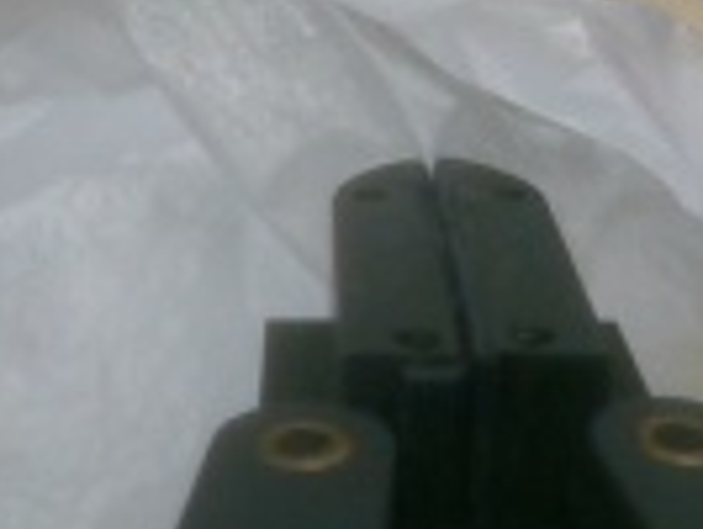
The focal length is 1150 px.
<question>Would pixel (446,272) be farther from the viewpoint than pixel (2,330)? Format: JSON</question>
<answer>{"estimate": false}</answer>
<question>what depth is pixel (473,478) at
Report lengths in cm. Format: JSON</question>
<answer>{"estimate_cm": 8.1}</answer>
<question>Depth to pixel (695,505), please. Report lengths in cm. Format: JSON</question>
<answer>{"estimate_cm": 6.5}</answer>
